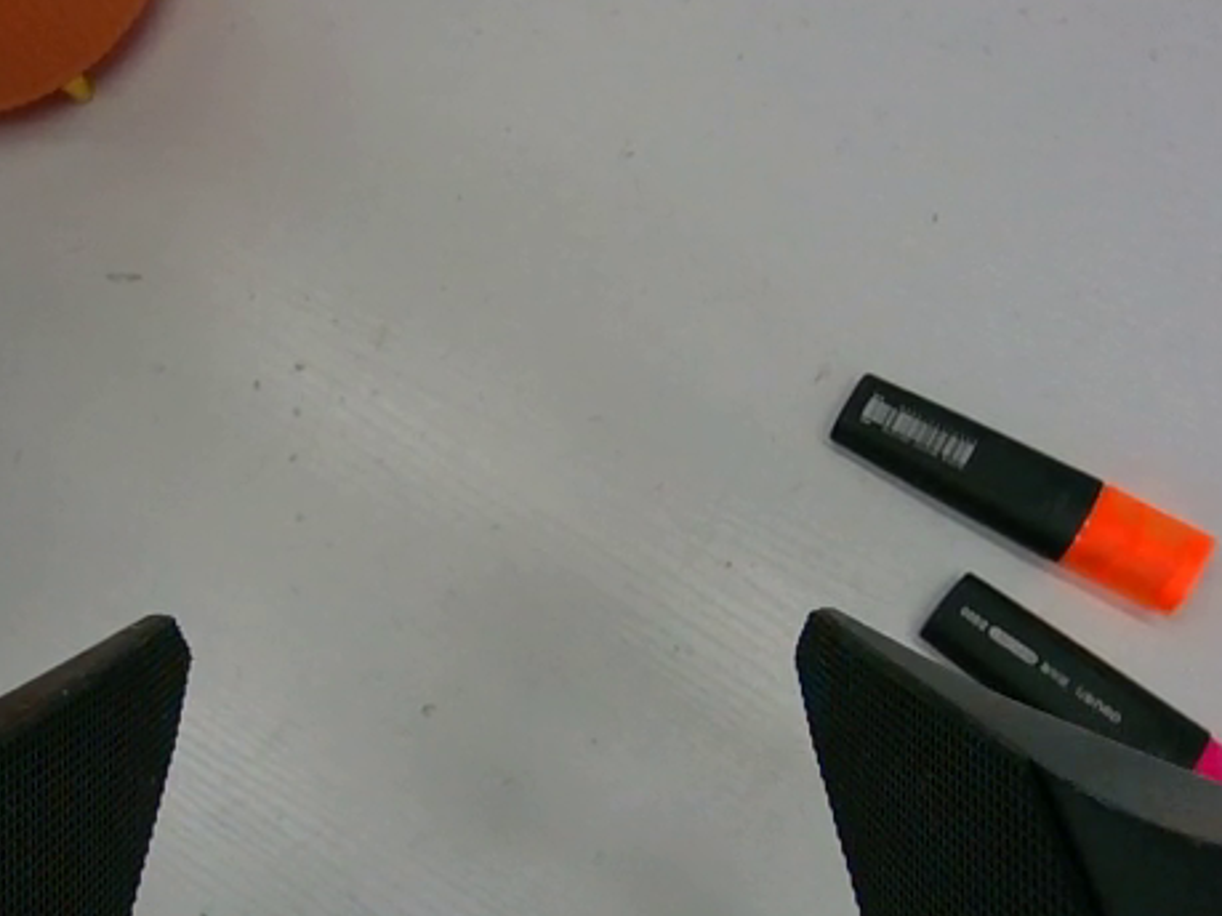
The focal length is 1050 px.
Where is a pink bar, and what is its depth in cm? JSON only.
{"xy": [1215, 754], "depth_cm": 27.1}
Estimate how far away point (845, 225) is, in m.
0.34
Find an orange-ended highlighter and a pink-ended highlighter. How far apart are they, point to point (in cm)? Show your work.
Orange-ended highlighter: at (1055, 509), depth ≈ 29.2 cm
Pink-ended highlighter: at (1002, 648), depth ≈ 28.7 cm
Gap in the image plane ≈ 4.2 cm
Depth gap = 29.2 - 28.7 = 0.5 cm
Straight-line distance = √(gap in the image plane² + depth gap²) = √(4.2² + 0.5²) = 4.2 cm
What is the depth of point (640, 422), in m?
0.33
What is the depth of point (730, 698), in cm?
30.6
